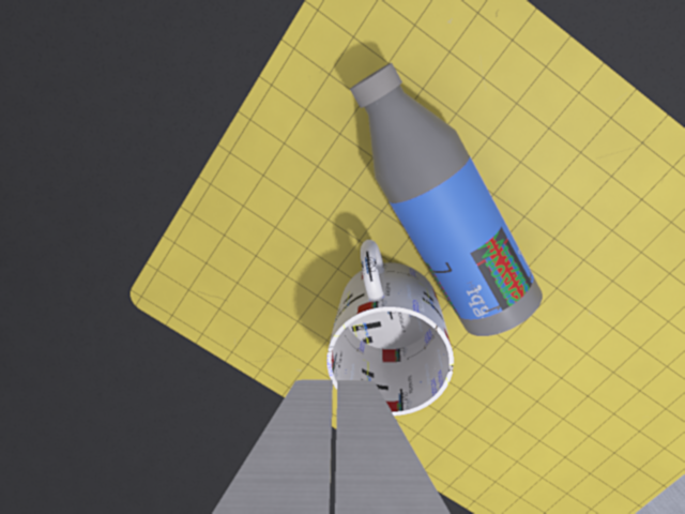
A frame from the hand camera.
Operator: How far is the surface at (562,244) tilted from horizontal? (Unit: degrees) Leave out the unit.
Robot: 0
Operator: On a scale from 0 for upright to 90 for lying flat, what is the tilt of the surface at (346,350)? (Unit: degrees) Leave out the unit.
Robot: 3
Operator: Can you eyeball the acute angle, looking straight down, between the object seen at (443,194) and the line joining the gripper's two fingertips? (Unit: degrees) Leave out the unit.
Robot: 58
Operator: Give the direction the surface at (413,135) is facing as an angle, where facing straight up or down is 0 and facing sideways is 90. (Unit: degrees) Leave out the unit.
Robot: 29
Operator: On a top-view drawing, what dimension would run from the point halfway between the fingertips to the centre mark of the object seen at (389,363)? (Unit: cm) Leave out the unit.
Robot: 13.7
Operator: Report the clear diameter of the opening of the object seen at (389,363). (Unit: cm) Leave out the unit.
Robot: 7.6
